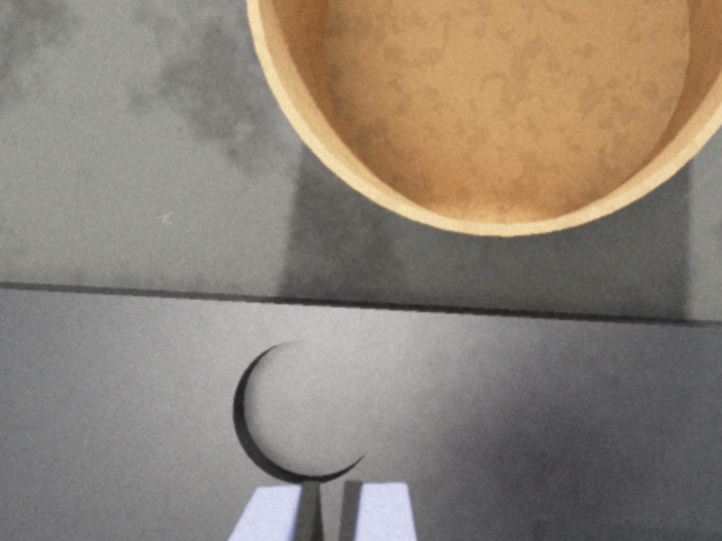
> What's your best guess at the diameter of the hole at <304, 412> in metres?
0.026
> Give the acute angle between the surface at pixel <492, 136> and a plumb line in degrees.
90
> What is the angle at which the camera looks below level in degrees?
83
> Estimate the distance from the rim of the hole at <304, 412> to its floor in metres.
0.009
